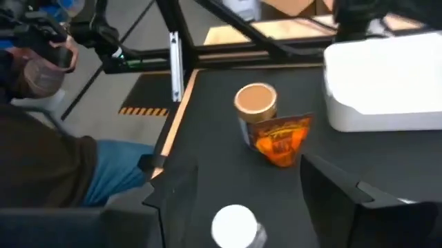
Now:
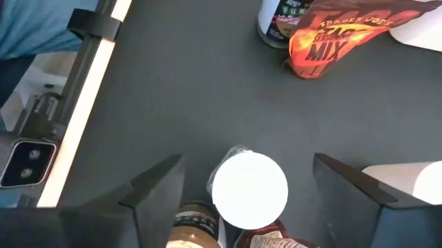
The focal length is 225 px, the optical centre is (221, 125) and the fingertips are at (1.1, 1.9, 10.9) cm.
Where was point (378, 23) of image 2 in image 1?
[295, 127]
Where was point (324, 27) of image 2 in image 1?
[268, 134]
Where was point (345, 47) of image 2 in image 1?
[294, 142]
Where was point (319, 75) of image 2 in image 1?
[292, 162]
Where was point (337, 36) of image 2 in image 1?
[281, 137]
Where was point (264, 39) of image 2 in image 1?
[251, 148]
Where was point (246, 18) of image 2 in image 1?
[237, 139]
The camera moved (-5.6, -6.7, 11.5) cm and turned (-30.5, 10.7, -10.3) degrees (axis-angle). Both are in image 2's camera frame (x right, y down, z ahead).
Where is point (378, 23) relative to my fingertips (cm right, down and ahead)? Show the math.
In image 1: (295, 127)
Lens distortion: small
Without the rotation = (295, 127) rotated by (30.5, -10.7, 10.3) degrees = (267, 10)
Disparity in x = 267 - 378 = -111 px
Pixels from centre = 267 - 221 = 46 px
Depth = (focal length · move right - pixels from centre · move ahead) / disparity = (225 · (-5.6) - 46 · 11.5) / (-111) = (-1260 - 529) / (-111) = -1789 / (-111) = 16.1 cm
Right of the camera = (x - centre x) · depth / focal length = (378 - 221) · 16.1 / 225 = 11.2 cm
Down from the camera = (y - centre y) · depth / focal length = (23 - 125) · 16.1 / 225 = -7.3 cm
From the fingertips = (right, down, depth) - fingertips = (11.2, -7.3, 16.1) - (1.1, 1.9, 10.9) = (10.1, -9.2, 5.2) cm
If I closed now, would that point be between the fingertips? no
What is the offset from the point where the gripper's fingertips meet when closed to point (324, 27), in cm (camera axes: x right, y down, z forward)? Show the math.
In image 1: (268, 134)
Lens distortion: small
Without the rotation = (268, 134) rotated by (30.5, -10.7, 10.3) degrees = (237, 12)
Disparity in x = 237 - 324 = -87 px
Pixels from centre = 237 - 221 = 16 px
Depth = (focal length · move right - pixels from centre · move ahead) / disparity = (225 · (-5.6) - 16 · 11.5) / (-87) = (-1260 - 184) / (-87) = -1444 / (-87) = 16.6 cm
Right of the camera ≈ 7.6 cm
Down from the camera ≈ -7.4 cm
From the fingertips = (right, down, depth) - fingertips = (7.6, -7.4, 16.6) - (1.1, 1.9, 10.9) = (6.5, -9.3, 5.7) cm
If I closed now, would that point be between the fingertips? no
